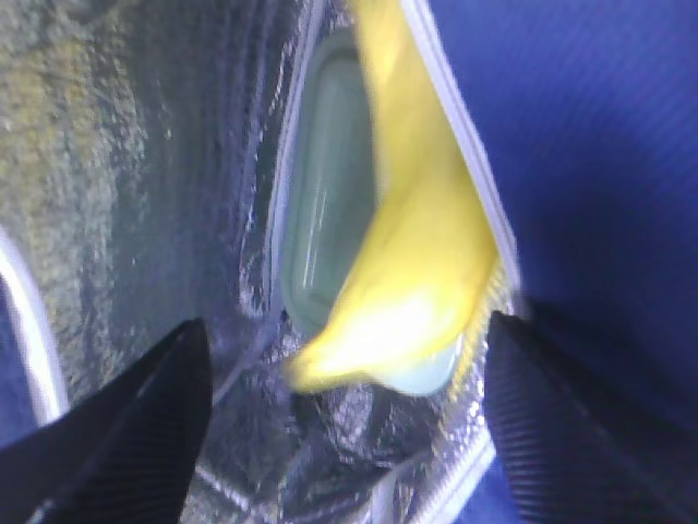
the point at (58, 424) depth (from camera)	7.8 cm
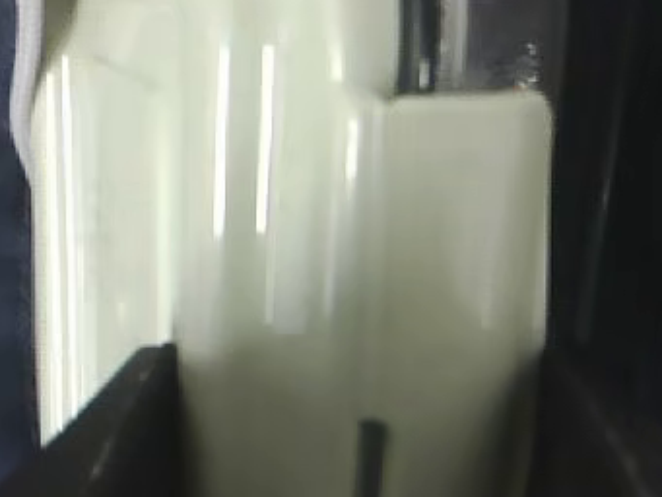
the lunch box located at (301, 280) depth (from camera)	9.4 cm
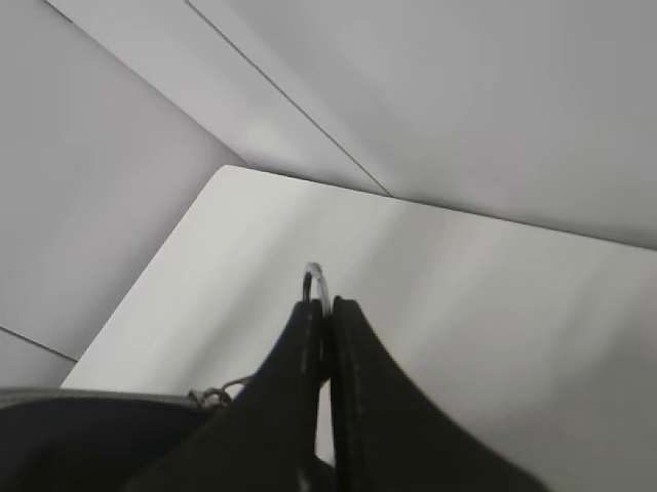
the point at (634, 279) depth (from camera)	19.3 cm
